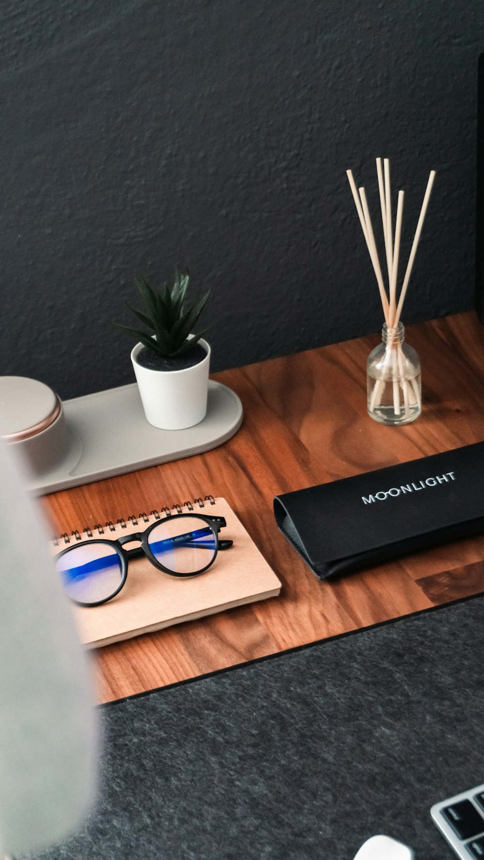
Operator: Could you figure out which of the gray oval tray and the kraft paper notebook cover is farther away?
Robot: The gray oval tray
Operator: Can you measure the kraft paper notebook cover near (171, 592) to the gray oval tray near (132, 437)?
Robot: 8.5 inches
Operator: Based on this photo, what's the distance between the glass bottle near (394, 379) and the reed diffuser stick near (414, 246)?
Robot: 4.6 inches
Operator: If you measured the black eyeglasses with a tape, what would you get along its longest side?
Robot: 5.2 inches
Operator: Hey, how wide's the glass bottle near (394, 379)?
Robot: 1.9 inches
